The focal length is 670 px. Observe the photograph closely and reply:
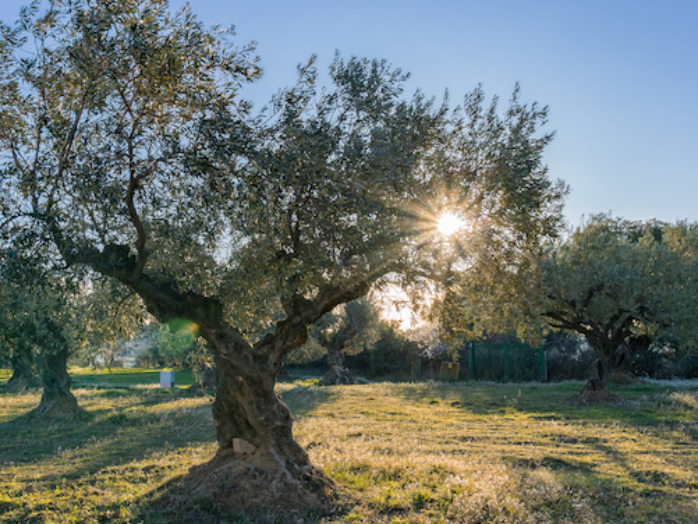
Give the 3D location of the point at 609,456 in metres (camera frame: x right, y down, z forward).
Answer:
(6.11, 4.57, 15.81)

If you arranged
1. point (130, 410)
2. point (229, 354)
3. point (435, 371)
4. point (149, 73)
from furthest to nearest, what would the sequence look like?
point (435, 371)
point (130, 410)
point (229, 354)
point (149, 73)

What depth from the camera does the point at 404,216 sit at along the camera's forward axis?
10.7m

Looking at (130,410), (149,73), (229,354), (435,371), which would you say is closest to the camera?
(149,73)

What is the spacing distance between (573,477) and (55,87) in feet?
38.4

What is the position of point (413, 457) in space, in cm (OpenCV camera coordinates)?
(141, 432, 1471)

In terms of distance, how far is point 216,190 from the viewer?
1029 cm

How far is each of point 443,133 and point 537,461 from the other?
788 centimetres

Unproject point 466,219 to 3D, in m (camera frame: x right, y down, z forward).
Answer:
(2.01, -0.73, 11.59)

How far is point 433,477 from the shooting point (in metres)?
12.7

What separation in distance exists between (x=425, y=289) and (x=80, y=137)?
6.56 m

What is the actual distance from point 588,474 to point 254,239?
27.6 feet

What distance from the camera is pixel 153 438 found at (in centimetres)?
1963

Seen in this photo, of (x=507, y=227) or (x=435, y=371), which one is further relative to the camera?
(x=435, y=371)

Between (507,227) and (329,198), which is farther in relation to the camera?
(507,227)

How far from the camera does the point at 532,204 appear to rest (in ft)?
38.1

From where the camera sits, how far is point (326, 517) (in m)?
10.3

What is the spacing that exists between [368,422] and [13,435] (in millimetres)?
11500

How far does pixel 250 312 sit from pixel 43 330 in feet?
37.2

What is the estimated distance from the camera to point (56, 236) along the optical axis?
999 cm

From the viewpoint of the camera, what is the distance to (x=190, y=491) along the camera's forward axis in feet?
37.0

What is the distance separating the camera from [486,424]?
2184 centimetres

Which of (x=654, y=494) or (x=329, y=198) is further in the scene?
(x=654, y=494)
